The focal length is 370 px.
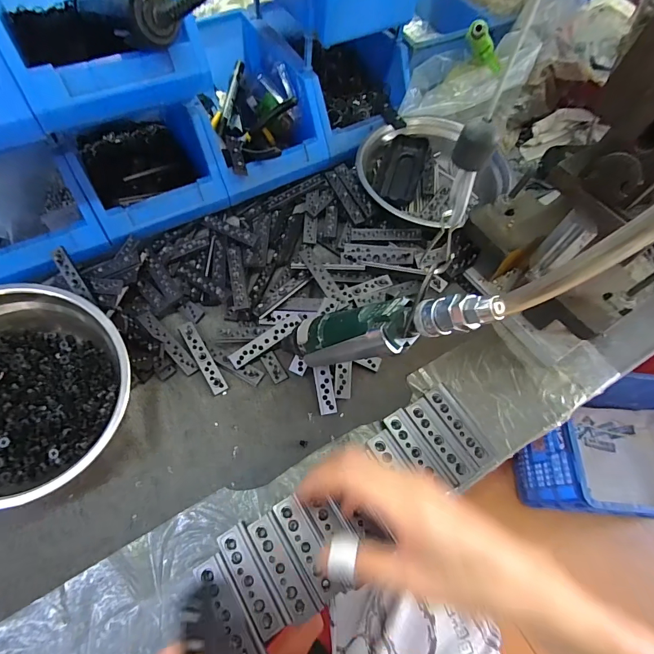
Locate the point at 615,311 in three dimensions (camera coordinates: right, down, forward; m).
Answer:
(0.288, -0.014, 0.394)

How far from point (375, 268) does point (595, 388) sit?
0.29 meters

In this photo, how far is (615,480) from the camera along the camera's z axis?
1217 millimetres

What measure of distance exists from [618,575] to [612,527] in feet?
0.54

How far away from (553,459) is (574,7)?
3.147 feet

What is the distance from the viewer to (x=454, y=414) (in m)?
0.40

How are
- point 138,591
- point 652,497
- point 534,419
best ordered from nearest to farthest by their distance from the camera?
point 138,591
point 534,419
point 652,497

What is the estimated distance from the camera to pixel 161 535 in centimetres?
31.5

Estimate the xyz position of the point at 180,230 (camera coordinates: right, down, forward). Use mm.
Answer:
(-191, -124, 473)

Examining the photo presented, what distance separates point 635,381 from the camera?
4.076 feet

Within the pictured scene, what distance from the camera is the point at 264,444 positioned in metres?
0.37

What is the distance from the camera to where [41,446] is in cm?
32.4

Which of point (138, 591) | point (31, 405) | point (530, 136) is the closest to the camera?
point (138, 591)

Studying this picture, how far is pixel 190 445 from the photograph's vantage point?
1.169 feet

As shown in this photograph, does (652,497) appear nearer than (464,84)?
No

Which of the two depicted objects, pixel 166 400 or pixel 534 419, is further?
pixel 534 419

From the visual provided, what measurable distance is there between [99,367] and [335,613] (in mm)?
470

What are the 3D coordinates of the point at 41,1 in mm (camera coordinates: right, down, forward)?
(-317, -357, 410)

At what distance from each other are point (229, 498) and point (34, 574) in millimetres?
174

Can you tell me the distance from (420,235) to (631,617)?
4.996ft

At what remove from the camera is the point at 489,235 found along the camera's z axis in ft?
1.43

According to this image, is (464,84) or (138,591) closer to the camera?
(138,591)

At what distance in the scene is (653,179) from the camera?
1.023 feet
